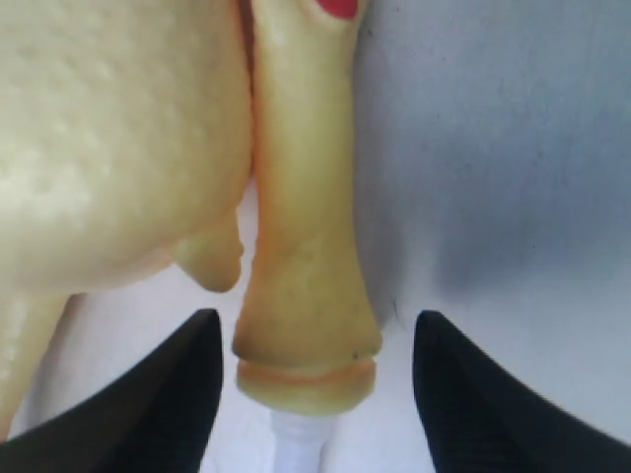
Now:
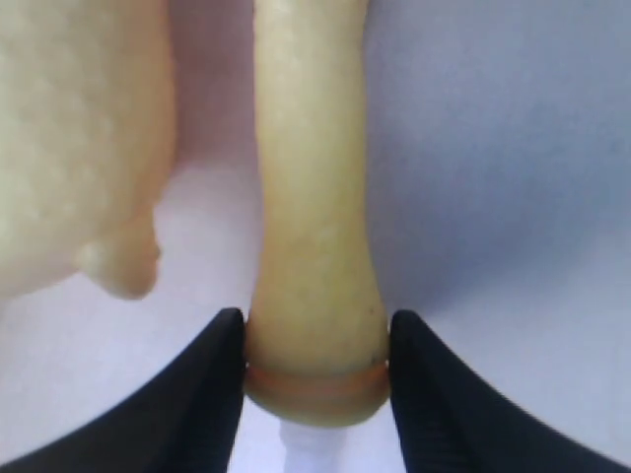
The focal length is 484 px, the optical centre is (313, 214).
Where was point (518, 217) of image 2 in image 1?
[608, 228]
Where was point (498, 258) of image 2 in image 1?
[587, 269]
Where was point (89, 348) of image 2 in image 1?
hidden
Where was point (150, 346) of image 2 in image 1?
hidden
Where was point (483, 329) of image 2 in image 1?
[570, 339]
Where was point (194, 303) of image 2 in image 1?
hidden
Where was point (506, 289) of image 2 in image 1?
[595, 299]
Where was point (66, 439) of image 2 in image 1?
on the gripper
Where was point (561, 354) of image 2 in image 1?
out of view
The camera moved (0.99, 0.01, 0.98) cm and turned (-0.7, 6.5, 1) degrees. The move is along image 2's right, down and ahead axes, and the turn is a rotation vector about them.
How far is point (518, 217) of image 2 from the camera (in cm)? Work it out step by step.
Match in image 1: (608, 228)
Lens distortion: small
Without the rotation = (608, 228) rotated by (0.7, -6.5, -1) degrees = (537, 217)
Parallax in x = 537 - 518 = 19 px
Pixels from centre = 537 - 313 = 224 px
Depth = (focal length · move right - pixels from centre · move ahead) / parallax = (484 · 0.99 - 224 · 0.98) / 19 = (479.16 - 219.52) / 19 = 259.64 / 19 = 13.7 cm
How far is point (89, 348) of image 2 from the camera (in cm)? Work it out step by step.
Match in image 1: hidden, so can't triangulate
Depth ≈ 14.5 cm
